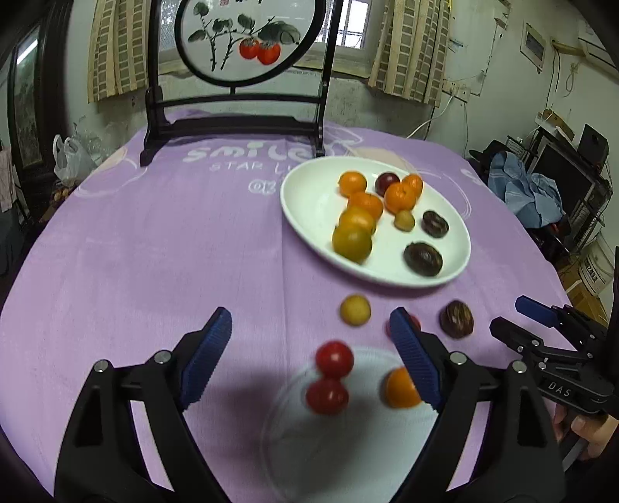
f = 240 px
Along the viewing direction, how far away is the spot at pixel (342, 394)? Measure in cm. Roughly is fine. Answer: 14 cm
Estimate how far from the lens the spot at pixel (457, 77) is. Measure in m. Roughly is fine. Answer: 0.80 m
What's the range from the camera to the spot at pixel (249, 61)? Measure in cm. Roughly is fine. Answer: 31 cm
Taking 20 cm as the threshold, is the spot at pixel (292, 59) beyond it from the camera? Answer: yep
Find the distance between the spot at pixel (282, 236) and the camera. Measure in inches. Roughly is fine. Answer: 10 in
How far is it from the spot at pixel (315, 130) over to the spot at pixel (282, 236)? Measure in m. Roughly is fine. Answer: 0.26 m
